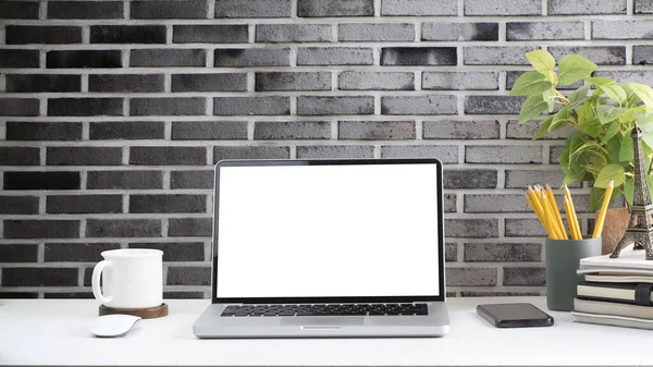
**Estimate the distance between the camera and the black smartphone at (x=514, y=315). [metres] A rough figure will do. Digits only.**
1.2

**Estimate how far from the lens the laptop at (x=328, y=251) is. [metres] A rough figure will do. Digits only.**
1.3

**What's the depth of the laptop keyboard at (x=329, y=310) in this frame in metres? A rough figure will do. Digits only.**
1.2

